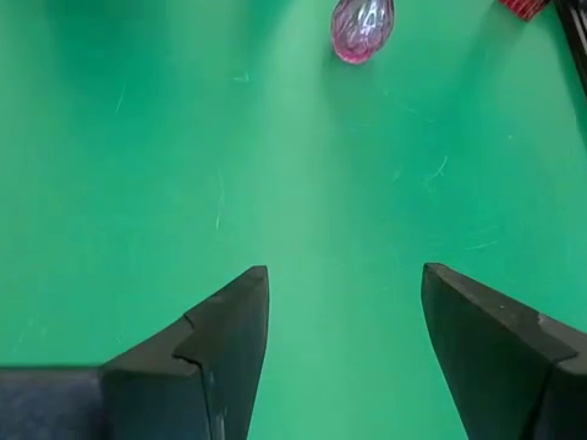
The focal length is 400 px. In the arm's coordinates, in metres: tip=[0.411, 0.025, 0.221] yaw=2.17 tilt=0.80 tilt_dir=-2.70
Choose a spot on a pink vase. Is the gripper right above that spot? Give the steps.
Pink vase: at (368, 34)
Spot straight below the gripper: (269, 358)
Gap right in the image ≈ 0.079 m
Gap up in the image ≈ 0.288 m
Image right, in the arm's axes = (cos(yaw), sin(yaw)) = (cos(2.17), sin(2.17)) = (-0.564, 0.826)
Image up, in the arm's axes = (-sin(yaw), cos(yaw)) = (-0.826, -0.564)
Move = gap right · image right + gap up · image up = 0.079 · (-0.564, 0.826) + 0.288 · (-0.826, -0.564) = (-0.282, -0.097) m
New position = tip + move = (0.411, 0.025) + (-0.282, -0.097) = (0.129, -0.072) m
Length of the move = √((-0.282)² + (-0.097)²) = 0.298 m
Lined up (within 0.02 m)? 0.298 ≥ 0.02, so no
